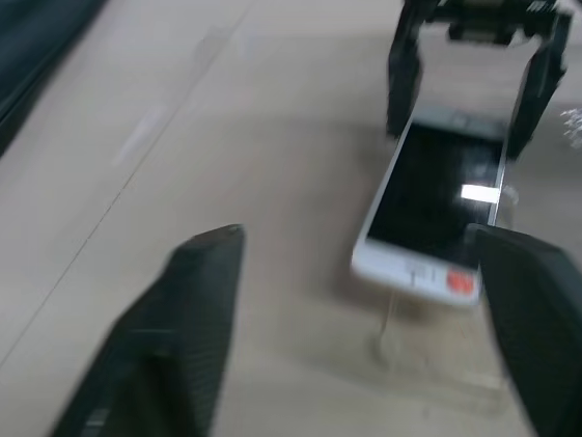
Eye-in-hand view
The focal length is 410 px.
What width must the gripper clear to close on the white smartphone, in centimetres? -> Close to 5.6 centimeters.
